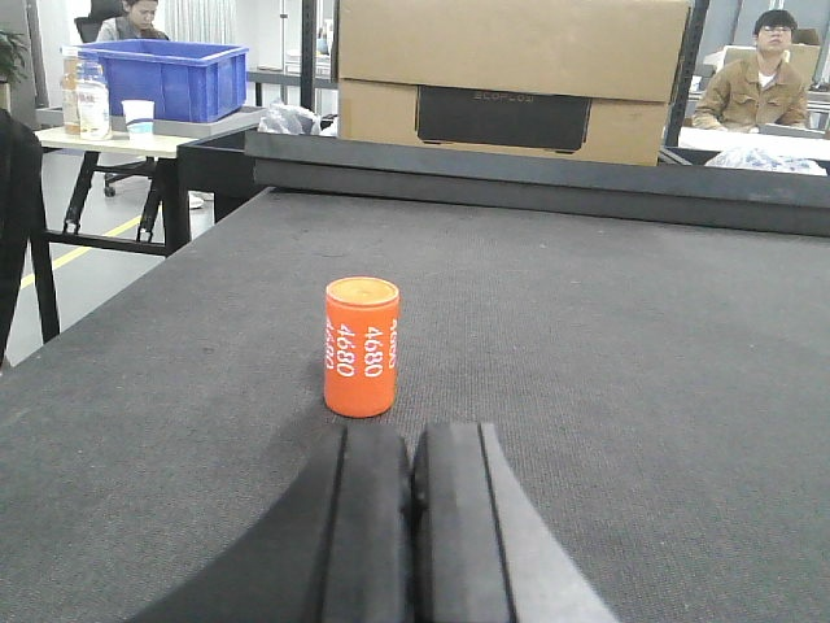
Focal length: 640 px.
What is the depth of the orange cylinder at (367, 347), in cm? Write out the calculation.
Actual size: about 4.4 cm
Endpoints: (324, 347), (397, 347)
Size in the image = 397 - 324 = 73 px
Distance = focal length * actual size / size in the image = 640 * 4.4 / 73 = 38.6 cm
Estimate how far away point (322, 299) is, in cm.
57.3
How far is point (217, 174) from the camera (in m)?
1.251
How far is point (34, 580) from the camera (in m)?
0.272
